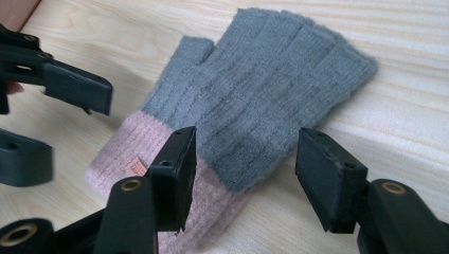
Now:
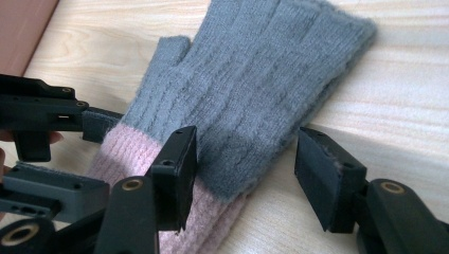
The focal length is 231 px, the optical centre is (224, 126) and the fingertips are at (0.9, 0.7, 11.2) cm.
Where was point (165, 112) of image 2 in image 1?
[186, 106]
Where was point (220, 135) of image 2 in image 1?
[235, 134]
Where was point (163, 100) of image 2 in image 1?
[185, 95]
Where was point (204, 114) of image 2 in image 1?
[223, 114]
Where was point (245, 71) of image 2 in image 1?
[264, 83]
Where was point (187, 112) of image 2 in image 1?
[208, 108]
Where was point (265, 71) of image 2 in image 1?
[282, 86]
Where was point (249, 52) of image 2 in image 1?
[269, 67]
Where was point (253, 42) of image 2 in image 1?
[274, 59]
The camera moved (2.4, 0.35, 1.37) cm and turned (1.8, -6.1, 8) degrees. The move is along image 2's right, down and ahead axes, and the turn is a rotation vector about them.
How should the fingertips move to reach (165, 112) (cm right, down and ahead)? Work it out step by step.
Same point in image 1: (186, 106)
Lens distortion: small
With the camera's turn undone = (186, 106) rotated by (-1.8, 6.1, -8) degrees = (209, 117)
Shift in x = 209 − 165 = 44 px
Pixels from centre = 209 − 224 = -15 px
Depth = (focal length × move right − pixels from centre × move ahead) / shift = (231 × 2.4 − (-15) × 1.37) / 44 = (554.4 − (-20.55)) / 44 = 574.95 / 44 = 13.1 cm
Right of the camera = (x − centre x) × depth / focal length = (165 − 224) × 13.1 / 231 = -3.3 cm
Down from the camera = (y − centre y) × depth / focal length = (112 − 126) × 13.1 / 231 = -0.8 cm
Offset = (right, down, depth) − fingertips = (-3.3, -0.8, 13.1) − (0.9, 0.7, 11.2) = (-4.2, -1.5, 1.9) cm
Would closing now pinch that exact spot? no
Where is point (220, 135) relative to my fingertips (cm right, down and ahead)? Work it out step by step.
Same point in image 1: (235, 134)
Lens distortion: small
With the camera's turn undone = (235, 134) rotated by (-1.8, 6.1, -8) degrees = (261, 138)
Shift in x = 261 − 220 = 41 px
Pixels from centre = 261 − 224 = 37 px
Depth = (focal length × move right − pixels from centre × move ahead) / shift = (231 × 2.4 − 37 × 1.37) / 41 = (554.4 − 50.69) / 41 = 503.71 / 41 = 12.3 cm
Right of the camera = (x − centre x) × depth / focal length = (220 − 224) × 12.3 / 231 = -0.2 cm
Down from the camera = (y − centre y) × depth / focal length = (135 − 126) × 12.3 / 231 = 0.5 cm
Offset = (right, down, depth) − fingertips = (-0.2, 0.5, 12.3) − (0.9, 0.7, 11.2) = (-1.1, -0.2, 1.1) cm
Would closing now pinch that exact spot? maybe
